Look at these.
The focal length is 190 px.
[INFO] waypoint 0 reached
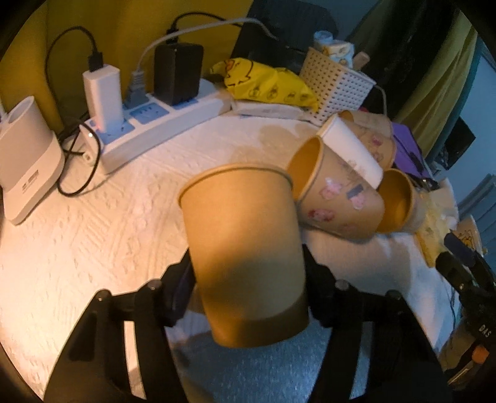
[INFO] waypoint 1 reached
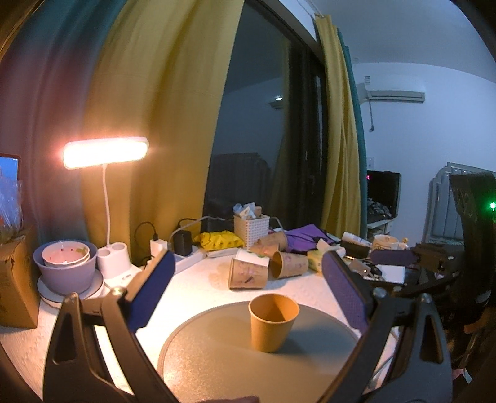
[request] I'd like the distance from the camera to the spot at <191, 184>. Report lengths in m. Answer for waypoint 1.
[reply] 0.518m
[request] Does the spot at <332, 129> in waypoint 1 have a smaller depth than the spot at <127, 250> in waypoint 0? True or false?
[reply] false
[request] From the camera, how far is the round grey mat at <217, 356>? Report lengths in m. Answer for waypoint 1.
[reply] 0.203m
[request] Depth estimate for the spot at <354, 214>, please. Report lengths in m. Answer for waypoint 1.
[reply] 1.144m
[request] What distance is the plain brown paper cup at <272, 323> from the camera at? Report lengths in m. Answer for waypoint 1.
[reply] 0.196m
